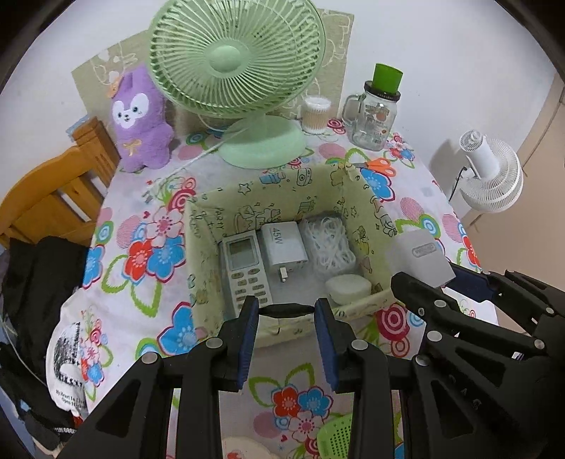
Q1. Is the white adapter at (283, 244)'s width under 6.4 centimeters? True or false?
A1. True

